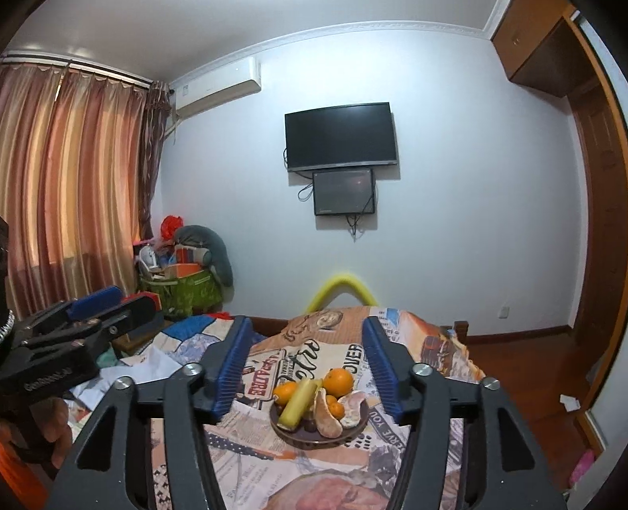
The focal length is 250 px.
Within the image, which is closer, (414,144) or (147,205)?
(414,144)

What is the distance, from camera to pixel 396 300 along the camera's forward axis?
1.624 m

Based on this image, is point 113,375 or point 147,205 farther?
point 147,205

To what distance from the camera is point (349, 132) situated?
4.746ft

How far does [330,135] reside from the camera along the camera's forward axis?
148.1 centimetres

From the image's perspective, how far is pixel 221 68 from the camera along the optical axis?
4.933 feet

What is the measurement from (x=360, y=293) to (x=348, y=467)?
1402 mm

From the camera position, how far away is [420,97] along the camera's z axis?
4.388ft

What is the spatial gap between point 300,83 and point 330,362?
182.0 cm

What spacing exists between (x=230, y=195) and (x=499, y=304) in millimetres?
2227

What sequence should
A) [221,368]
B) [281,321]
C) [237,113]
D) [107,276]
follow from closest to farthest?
[221,368], [281,321], [107,276], [237,113]

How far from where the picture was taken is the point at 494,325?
4.769ft

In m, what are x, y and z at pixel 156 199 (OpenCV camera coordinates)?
(-1.503, -0.541, 1.981)

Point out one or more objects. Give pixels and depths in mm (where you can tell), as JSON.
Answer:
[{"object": "stick", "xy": [297, 404], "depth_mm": 388}, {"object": "plate", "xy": [307, 436], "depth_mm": 351}, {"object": "wooden floor", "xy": [523, 373]}, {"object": "oranges", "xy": [339, 381], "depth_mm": 458}]

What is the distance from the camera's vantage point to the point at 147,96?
1602 millimetres

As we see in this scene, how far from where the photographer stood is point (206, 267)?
178.4 centimetres

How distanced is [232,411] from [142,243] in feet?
6.232

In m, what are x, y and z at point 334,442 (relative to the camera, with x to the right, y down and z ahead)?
(0.039, 0.325, 0.337)
